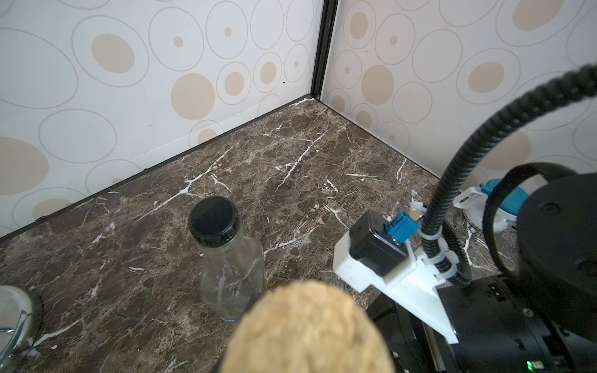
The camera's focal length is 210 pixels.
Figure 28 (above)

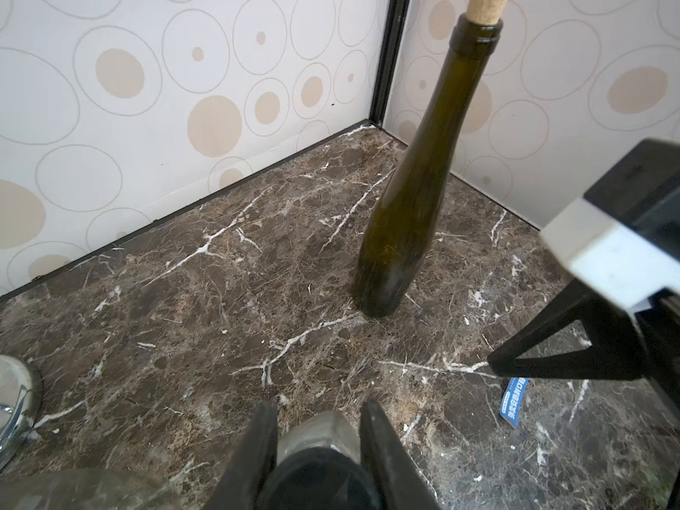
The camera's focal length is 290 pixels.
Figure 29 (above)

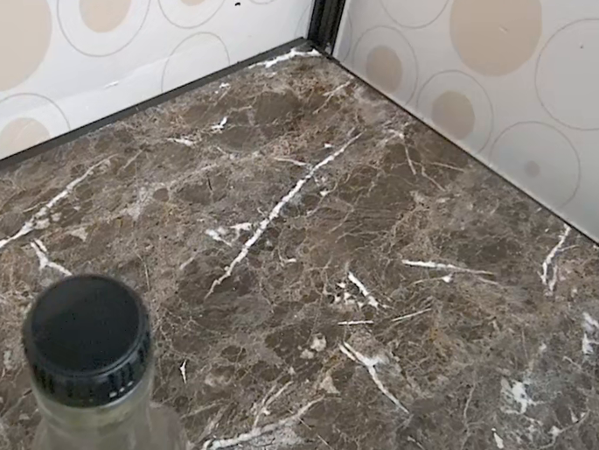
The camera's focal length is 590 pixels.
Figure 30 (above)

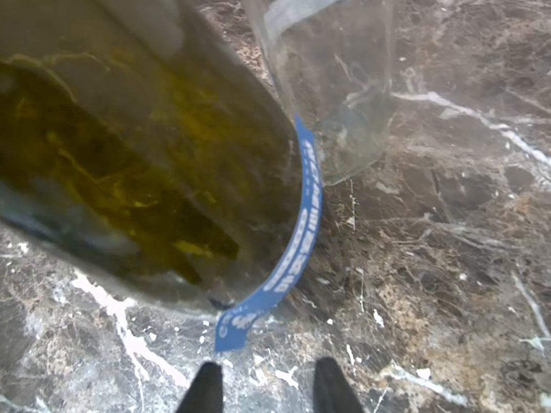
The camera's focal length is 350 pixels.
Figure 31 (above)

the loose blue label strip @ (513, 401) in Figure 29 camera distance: 37.9 cm
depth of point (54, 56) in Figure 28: 31.5 cm
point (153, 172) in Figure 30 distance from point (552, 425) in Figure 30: 39.8 cm
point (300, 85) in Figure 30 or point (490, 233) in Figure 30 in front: Point (490, 233) in Figure 30
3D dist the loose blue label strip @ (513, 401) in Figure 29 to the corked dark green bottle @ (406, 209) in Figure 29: 28.1 cm
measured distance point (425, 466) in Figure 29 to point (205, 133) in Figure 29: 56.8 cm
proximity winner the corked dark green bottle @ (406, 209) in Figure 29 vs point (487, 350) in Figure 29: The corked dark green bottle @ (406, 209) in Figure 29
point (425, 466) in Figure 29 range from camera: 33.0 cm
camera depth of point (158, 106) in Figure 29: 41.7 cm
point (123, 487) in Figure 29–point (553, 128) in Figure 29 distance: 78.6 cm
